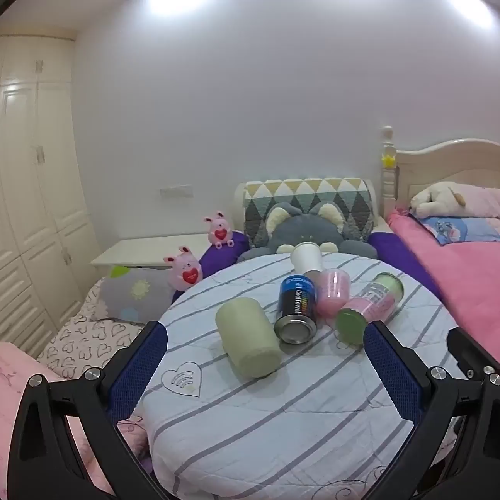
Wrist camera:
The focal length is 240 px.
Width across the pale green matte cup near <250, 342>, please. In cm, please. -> approx. 7.3 centimeters
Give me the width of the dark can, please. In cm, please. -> approx. 5.6 centimeters
